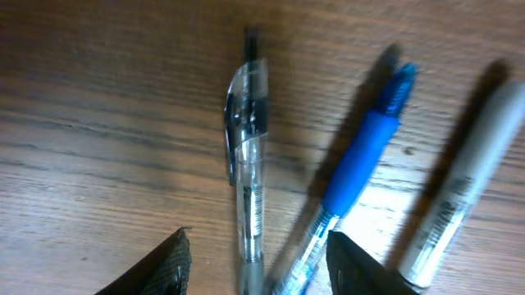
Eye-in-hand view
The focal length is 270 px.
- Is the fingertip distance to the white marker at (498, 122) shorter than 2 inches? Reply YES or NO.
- NO.
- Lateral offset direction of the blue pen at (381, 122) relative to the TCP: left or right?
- Right.
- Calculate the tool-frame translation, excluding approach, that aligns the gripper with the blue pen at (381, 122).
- Go 1.6 inches to the right and 1.7 inches up.
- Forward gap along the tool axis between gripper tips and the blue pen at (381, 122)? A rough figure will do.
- Approx. 1 centimeter.
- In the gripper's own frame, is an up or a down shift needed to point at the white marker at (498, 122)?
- Shift up.
